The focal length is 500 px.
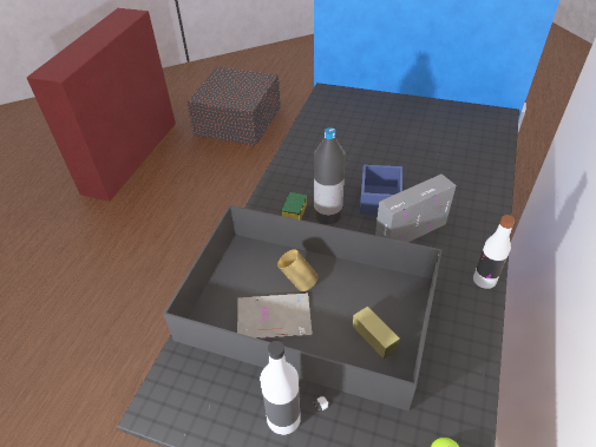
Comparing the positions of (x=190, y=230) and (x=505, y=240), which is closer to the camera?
(x=505, y=240)

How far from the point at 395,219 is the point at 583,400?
59.6 centimetres

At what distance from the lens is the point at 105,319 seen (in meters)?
2.372

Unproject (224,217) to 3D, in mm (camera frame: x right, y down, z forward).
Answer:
(-209, -17, 1426)

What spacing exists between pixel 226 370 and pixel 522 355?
1053 mm

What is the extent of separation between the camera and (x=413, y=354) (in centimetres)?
122.8

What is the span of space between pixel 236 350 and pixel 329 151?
58.5cm

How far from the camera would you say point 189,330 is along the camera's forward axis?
1.205 metres

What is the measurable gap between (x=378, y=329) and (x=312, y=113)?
1.041 metres

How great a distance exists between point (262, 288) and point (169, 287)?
1.254 metres

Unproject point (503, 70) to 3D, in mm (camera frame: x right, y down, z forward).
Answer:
(744, -556, 1884)

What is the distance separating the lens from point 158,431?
3.627 ft

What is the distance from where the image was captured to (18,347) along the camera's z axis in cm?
227.0

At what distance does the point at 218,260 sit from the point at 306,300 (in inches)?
11.45

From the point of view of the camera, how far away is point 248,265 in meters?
1.442

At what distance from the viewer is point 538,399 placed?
1.403 metres

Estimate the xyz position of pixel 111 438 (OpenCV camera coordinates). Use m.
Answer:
(-0.750, 0.864, 1.961)

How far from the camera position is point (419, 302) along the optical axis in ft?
4.386

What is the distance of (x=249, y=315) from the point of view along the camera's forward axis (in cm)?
130.8
